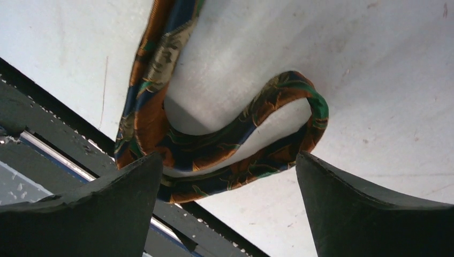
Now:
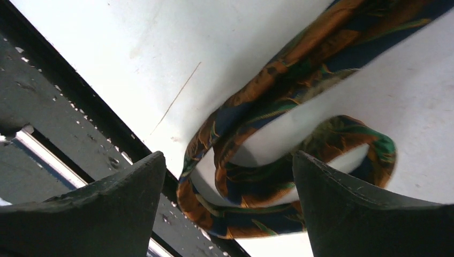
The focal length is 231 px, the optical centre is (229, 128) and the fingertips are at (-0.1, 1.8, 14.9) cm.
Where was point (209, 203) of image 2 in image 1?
[165, 175]
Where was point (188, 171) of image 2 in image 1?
[117, 149]
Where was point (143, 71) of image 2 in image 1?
[73, 73]
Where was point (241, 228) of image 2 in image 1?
[181, 194]
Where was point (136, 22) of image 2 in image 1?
[52, 36]
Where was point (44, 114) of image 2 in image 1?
[31, 118]
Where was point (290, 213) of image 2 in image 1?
[225, 175]
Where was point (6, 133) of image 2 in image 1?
[15, 135]
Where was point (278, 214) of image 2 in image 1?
[214, 177]
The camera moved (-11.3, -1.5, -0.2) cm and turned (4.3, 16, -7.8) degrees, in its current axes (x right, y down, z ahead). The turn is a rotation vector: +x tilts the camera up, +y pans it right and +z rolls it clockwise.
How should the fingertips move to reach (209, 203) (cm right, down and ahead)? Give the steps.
Same point in image 1: (165, 175)
Lens distortion: small
Without the rotation = (165, 175) rotated by (-4.3, -16, 7.8) degrees = (77, 186)
Disparity in x = 77 - 209 = -132 px
Pixels from centre = 77 - 229 = -152 px
Depth = (focal length * move right - pixels from centre * move ahead) / disparity = (231 * (-11.3) - (-152) * (-0.2)) / (-132) = (-2610.3 - 30.4) / (-132) = -2640.7 / (-132) = 20.0 cm
Right of the camera = (x - centre x) * depth / focal length = (209 - 229) * 20.0 / 231 = -1.7 cm
Down from the camera = (y - centre y) * depth / focal length = (203 - 128) * 20.0 / 231 = 6.5 cm
From the fingertips = (right, down, depth) - fingertips = (-1.7, 6.5, 20.0) - (-0.1, 1.8, 14.9) = (-1.6, 4.7, 5.1) cm
Between the fingers? no
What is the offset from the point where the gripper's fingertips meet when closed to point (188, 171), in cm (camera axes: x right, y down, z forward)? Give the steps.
Same point in image 1: (117, 149)
Lens distortion: small
Without the rotation = (117, 149) rotated by (-4.3, -16, 7.8) degrees = (17, 149)
Disparity in x = 17 - 188 = -171 px
Pixels from centre = 17 - 229 = -212 px
Depth = (focal length * move right - pixels from centre * move ahead) / disparity = (231 * (-11.3) - (-212) * (-0.2)) / (-171) = (-2610.3 - 42.4) / (-171) = -2652.7 / (-171) = 15.5 cm
Right of the camera = (x - centre x) * depth / focal length = (188 - 229) * 15.5 / 231 = -2.8 cm
Down from the camera = (y - centre y) * depth / focal length = (171 - 128) * 15.5 / 231 = 2.9 cm
From the fingertips = (right, down, depth) - fingertips = (-2.8, 2.9, 15.5) - (-0.1, 1.8, 14.9) = (-2.7, 1.1, 0.6) cm
Between the fingers? maybe
